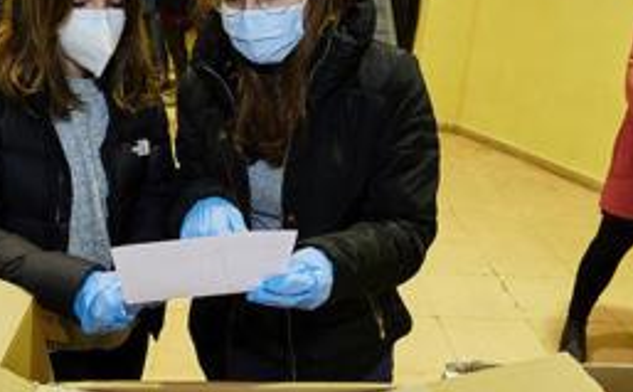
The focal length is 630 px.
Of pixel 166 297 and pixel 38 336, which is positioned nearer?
pixel 166 297

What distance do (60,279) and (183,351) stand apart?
1.45 metres

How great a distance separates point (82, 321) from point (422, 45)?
4259mm

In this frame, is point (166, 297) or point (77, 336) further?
point (77, 336)

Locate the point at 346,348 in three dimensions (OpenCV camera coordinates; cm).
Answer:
(5, 31, 131)

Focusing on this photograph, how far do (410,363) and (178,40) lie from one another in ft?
14.3

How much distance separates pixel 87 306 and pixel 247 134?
44 centimetres

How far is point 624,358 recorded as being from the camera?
108 inches

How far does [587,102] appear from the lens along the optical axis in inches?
169

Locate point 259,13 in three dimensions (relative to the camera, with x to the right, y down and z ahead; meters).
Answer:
(-0.11, -0.33, 1.15)

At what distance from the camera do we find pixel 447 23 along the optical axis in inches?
195

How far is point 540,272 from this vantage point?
3.30 meters

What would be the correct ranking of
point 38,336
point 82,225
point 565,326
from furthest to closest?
1. point 565,326
2. point 82,225
3. point 38,336

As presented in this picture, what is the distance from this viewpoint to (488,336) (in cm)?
276

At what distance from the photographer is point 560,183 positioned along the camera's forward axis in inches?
174

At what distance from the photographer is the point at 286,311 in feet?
4.18

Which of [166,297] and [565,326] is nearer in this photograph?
[166,297]

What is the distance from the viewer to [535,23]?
455cm

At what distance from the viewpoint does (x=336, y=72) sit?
1.15 m

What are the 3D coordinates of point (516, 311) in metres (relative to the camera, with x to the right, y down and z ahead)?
(0.86, 0.52, 2.96)

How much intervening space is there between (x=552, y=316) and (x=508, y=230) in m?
0.84

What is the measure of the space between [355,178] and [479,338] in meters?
1.74

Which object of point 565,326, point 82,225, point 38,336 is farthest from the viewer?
point 565,326
